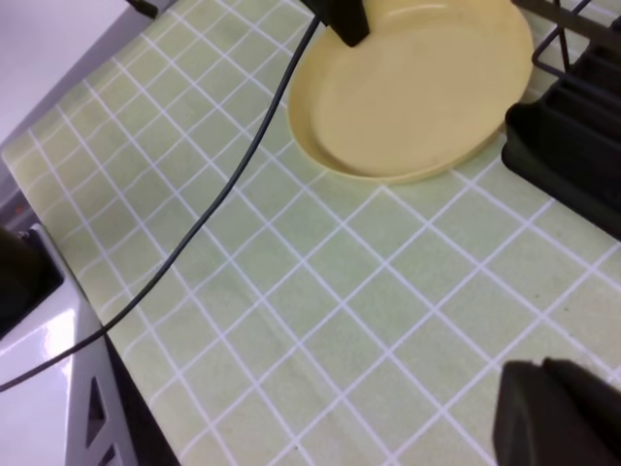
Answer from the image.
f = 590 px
Of the two, the point at (269,311) and the point at (289,73), which is closest to the camera? Reply in plain English. The point at (269,311), I think.
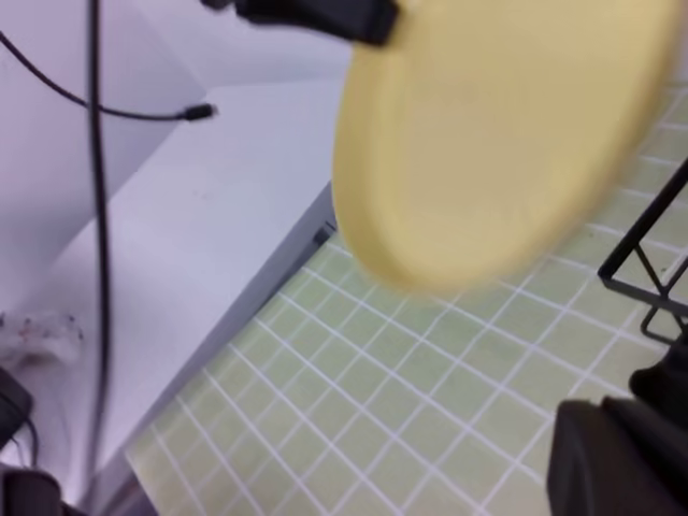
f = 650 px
Of the two, the point at (671,169) and the point at (310,60), which is closest to the camera? Reply in plain English. The point at (671,169), I think.
